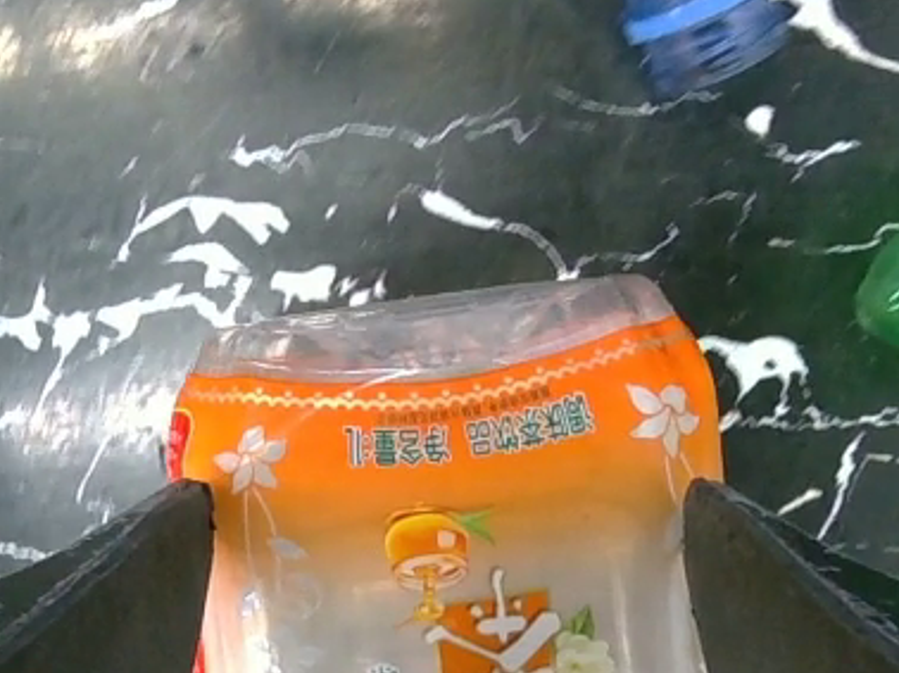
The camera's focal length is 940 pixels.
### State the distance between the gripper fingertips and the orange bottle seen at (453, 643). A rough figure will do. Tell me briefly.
Looks like 2 cm.

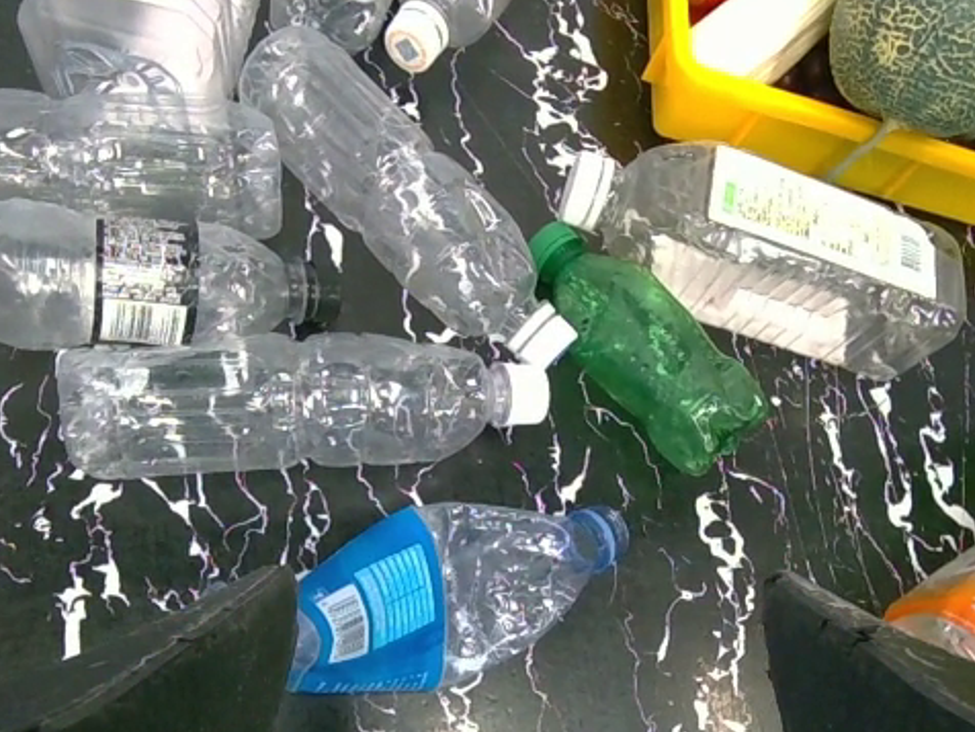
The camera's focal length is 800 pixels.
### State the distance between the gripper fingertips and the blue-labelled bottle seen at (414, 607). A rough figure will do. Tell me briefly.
Looks like 18 cm.

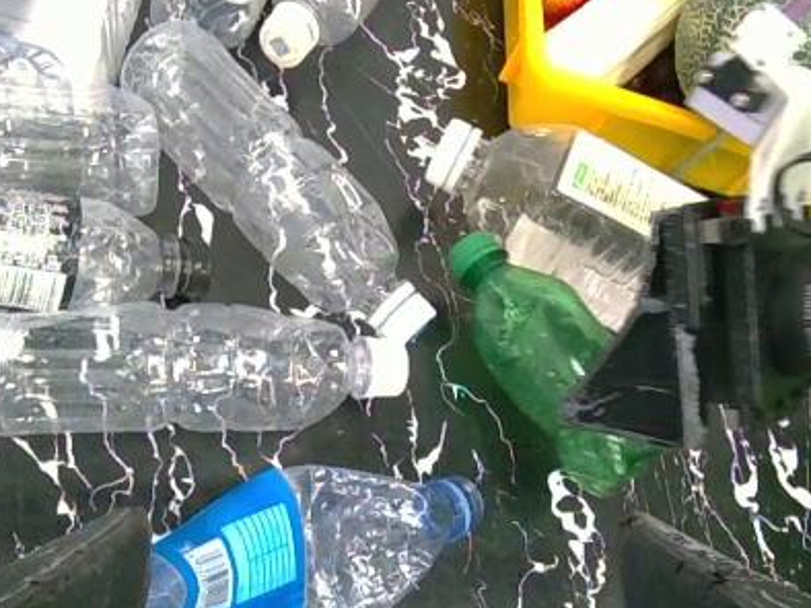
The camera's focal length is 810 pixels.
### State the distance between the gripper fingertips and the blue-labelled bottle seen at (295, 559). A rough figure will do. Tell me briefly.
Looks like 20 cm.

